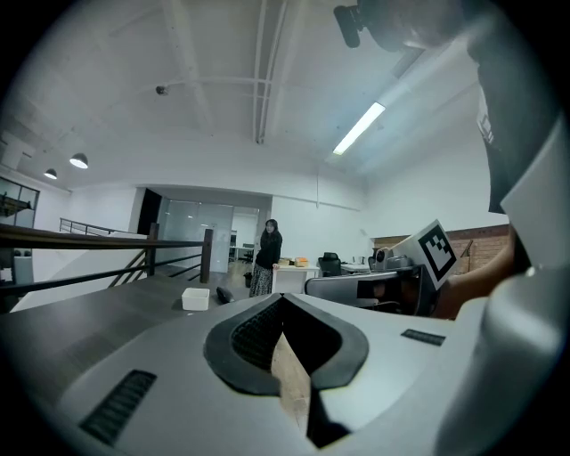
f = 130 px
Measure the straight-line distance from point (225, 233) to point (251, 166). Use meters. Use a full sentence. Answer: The estimated distance from point (251, 166) to point (225, 233) is 2.620 m.
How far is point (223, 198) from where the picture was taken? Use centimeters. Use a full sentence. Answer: The distance between the lens and point (223, 198) is 388.2 cm.
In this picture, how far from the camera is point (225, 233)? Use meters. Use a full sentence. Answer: The distance between the lens and point (225, 233) is 4.463 m.
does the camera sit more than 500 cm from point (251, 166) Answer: no
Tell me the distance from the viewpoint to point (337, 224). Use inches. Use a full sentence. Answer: In this image, the depth of point (337, 224) is roughly 122.2 in.
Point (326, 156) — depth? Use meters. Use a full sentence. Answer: The distance between the lens and point (326, 156) is 3.092 m.
